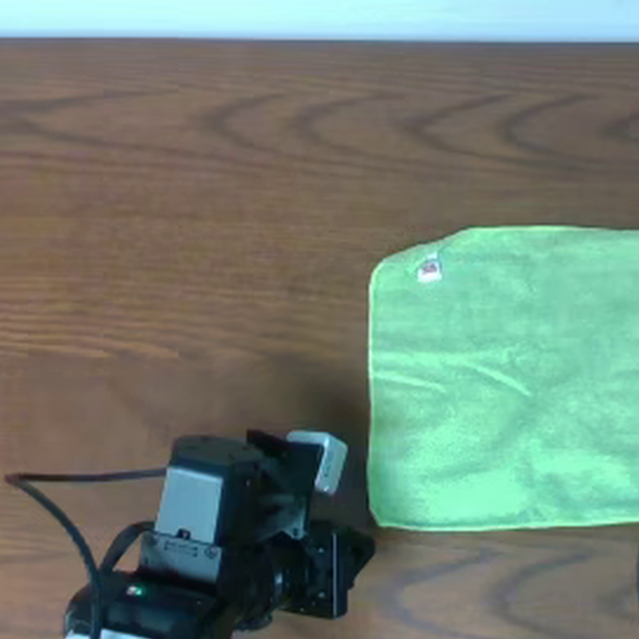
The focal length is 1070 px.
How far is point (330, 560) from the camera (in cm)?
74.8
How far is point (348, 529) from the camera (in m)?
0.762
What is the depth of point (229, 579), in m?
0.693
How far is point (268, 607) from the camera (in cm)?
73.2
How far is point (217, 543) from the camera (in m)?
0.657
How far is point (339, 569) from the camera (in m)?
0.747
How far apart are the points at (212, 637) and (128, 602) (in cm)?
5.2
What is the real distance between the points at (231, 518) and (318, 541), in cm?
9.3
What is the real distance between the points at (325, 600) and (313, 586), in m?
0.014
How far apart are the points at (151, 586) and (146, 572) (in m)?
0.035
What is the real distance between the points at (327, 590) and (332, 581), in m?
0.008
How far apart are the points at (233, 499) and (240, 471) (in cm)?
1.9
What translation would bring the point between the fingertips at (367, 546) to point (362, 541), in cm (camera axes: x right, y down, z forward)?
-0.2, -0.6, -2.0
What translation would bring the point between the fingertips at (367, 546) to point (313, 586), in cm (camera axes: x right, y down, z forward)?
-2.8, 1.7, -9.7
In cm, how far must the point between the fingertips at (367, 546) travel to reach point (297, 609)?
10.3
